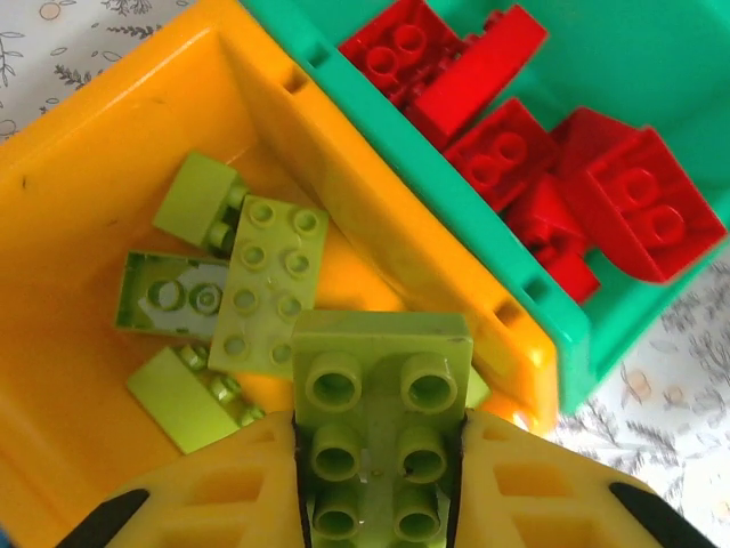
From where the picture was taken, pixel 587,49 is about 177 millimeters away.
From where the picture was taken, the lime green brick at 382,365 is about 79 millimeters away.
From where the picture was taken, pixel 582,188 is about 157 millimeters away.
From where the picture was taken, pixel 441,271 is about 124 millimeters away.
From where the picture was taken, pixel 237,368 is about 149 millimeters away.
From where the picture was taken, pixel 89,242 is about 157 millimeters away.
